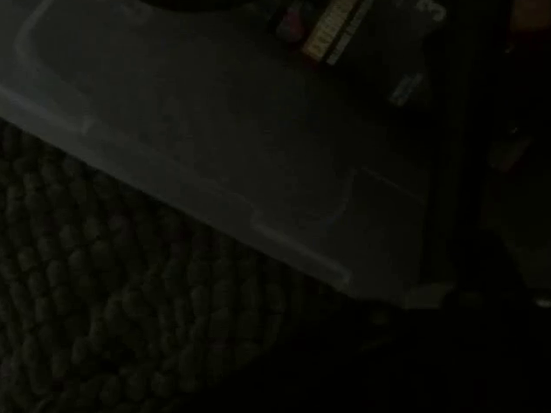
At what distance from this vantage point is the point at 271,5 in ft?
1.03

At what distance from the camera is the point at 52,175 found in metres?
0.30

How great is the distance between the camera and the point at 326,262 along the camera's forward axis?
244 mm

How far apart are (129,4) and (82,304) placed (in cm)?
12.6

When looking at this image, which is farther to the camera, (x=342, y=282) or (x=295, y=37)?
(x=295, y=37)

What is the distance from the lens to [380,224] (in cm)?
27.4

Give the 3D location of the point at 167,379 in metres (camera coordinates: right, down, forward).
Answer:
(-0.040, 0.065, 0.247)

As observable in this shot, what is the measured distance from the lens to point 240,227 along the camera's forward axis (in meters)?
0.24

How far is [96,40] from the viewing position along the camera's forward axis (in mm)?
248

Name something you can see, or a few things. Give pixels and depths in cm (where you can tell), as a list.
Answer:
- straight black rod [469, 82]
- translucent plastic storage box [190, 109]: 25.3 cm

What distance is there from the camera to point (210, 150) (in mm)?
243

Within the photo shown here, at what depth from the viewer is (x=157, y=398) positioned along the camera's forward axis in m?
0.25

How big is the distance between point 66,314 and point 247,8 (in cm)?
16.3

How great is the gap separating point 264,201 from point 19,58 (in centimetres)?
9.4

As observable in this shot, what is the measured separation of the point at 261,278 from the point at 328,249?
32 millimetres

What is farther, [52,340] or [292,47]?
[292,47]

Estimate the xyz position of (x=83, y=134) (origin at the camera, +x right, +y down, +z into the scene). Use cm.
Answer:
(-6.2, -2.4, 22.0)

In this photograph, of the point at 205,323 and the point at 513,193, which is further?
the point at 513,193
